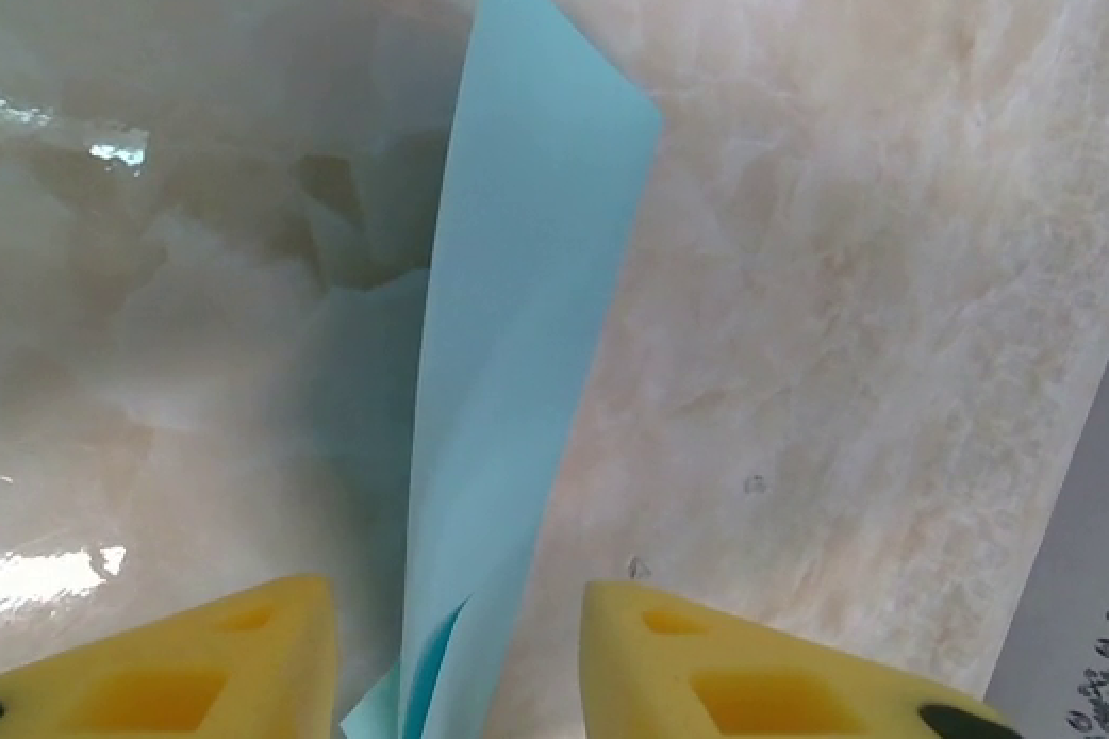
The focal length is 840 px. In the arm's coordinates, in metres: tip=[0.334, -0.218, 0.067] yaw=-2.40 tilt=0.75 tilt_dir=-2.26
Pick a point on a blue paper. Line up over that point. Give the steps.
Blue paper: at (554, 133)
Going straight down, the gripper lands at: (235, 446)
Offset right in the image ~ 0.066 m
Offset up in the image ~ 0.041 m
Image right, in the arm's axes = (cos(yaw), sin(yaw)) = (cos(-2.40), sin(-2.40)) = (-0.737, -0.675)
Image up, in the arm's axes = (-sin(yaw), cos(yaw)) = (0.675, -0.737)
Move = offset right * image right + offset up * image up = 0.066 * (-0.737, -0.675) + 0.041 * (0.675, -0.737) = (-0.021, -0.075) m
Target = tip + move = (0.334, -0.218) + (-0.021, -0.075) = (0.313, -0.293) m
Length of the move = sqrt((-0.021)**2 + (-0.075)**2) = 0.078 m
Lined up already (within 0.02 m)? 0.078 >= 0.02, so no
